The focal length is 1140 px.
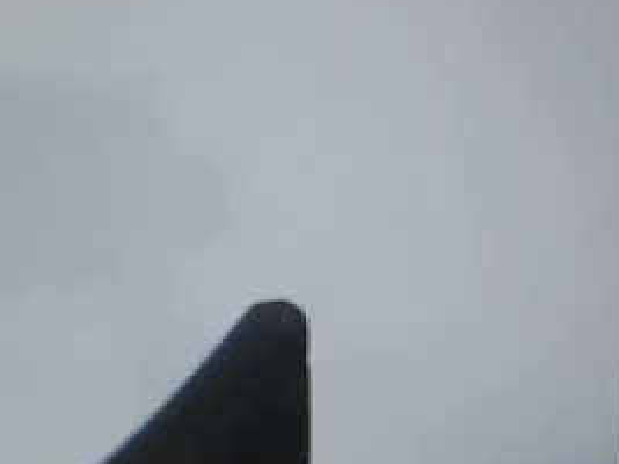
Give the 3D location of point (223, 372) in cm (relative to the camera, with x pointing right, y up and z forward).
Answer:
(-0.7, -1.2, 10.4)

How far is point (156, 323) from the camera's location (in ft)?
1.21

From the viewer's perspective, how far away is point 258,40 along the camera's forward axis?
1.169 ft

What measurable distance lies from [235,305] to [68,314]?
53mm

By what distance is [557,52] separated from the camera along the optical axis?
13.24 inches

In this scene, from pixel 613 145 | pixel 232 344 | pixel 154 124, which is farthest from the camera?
pixel 154 124

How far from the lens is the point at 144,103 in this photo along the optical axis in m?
0.36

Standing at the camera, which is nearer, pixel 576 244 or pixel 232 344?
pixel 232 344

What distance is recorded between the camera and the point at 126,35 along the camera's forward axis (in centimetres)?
36.5

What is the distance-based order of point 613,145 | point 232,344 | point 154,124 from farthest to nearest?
point 154,124
point 613,145
point 232,344

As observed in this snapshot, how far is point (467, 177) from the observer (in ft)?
1.13

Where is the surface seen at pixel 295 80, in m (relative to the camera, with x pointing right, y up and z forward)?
(-0.005, 0.047, 0.354)

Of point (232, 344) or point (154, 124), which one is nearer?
point (232, 344)

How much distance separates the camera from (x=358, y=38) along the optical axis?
1.146ft

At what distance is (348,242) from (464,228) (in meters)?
0.04

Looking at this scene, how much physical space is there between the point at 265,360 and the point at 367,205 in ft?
0.81

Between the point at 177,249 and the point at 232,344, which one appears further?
the point at 177,249

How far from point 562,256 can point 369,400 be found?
7.2 centimetres

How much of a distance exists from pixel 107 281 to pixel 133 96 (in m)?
0.06

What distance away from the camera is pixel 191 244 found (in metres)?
0.36

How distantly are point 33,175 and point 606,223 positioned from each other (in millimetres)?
179

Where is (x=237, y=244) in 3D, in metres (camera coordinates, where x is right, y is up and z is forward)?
(-0.022, -0.004, 0.361)

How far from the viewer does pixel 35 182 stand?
374mm
